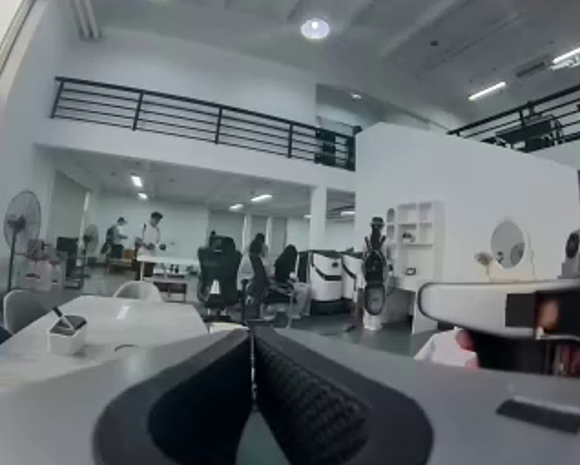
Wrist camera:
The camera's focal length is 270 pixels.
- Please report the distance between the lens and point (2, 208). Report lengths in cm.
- I'd estimate 260.3 centimetres.
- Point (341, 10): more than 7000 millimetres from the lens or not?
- nope
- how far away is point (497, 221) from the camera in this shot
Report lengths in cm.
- Approximately 320.4 centimetres.
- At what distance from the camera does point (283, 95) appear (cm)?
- I'd estimate 522.0 centimetres.
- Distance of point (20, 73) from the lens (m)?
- Roughly 2.285 metres from the viewpoint.
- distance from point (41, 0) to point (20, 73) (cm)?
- Close to 129.6 centimetres.
